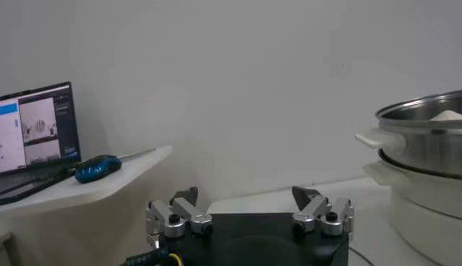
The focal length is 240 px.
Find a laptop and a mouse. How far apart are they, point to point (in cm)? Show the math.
Laptop: pixel (39, 138), depth ≈ 67.6 cm
Mouse: pixel (95, 168), depth ≈ 42.3 cm
Difference across the image ≈ 31.6 cm
Depth difference = 67.6 - 42.3 = 25.3 cm
Total distance = √(difference across the image² + depth difference²) = √(31.6² + 25.3²) = 40.5 cm
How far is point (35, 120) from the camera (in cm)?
68.2
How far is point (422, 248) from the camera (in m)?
0.355
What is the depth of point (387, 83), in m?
0.638
